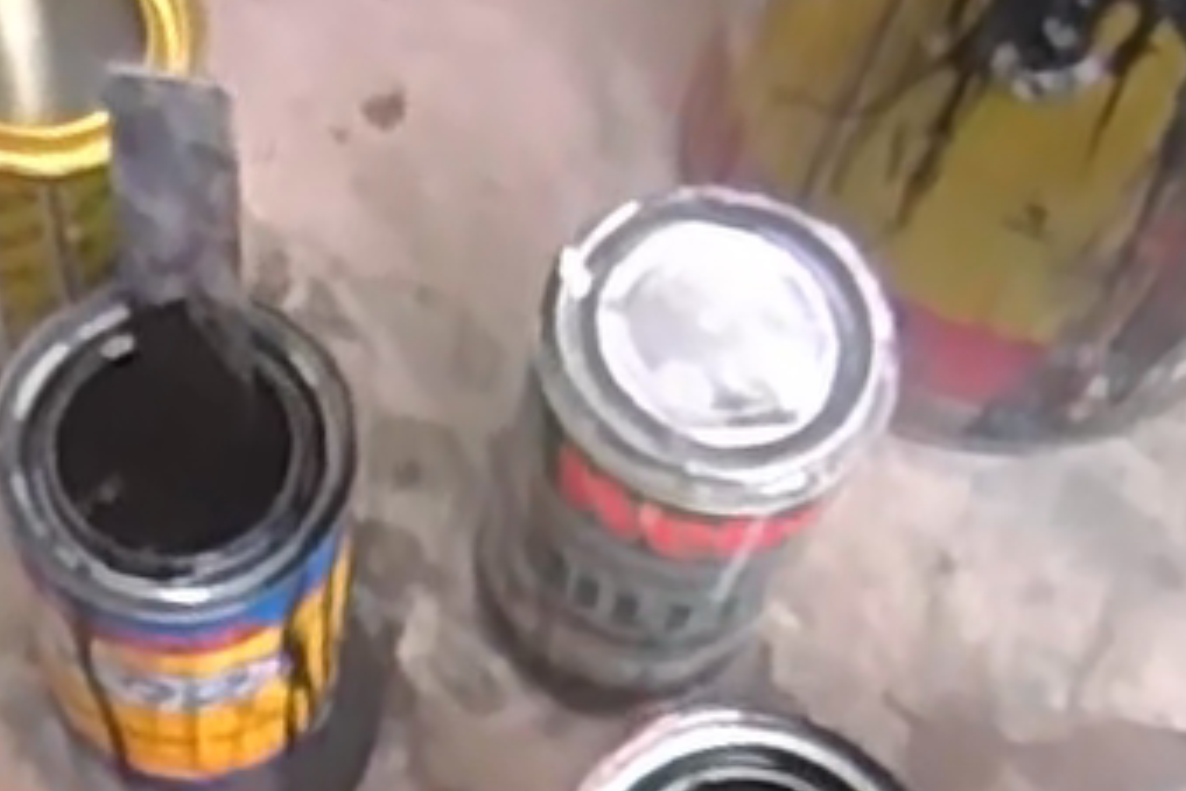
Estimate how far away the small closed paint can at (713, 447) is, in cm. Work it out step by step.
Edge pixels: (758, 195), (602, 709)
Real size ~ 12.3 cm
Apparent size = sqrt((758 - 602)**2 + (709 - 195)**2) = 537 px
Focal length ~ 2350 px
Depth = focal length * real size / apparent size = 2350 * 12.3 / 537 = 53.8 cm
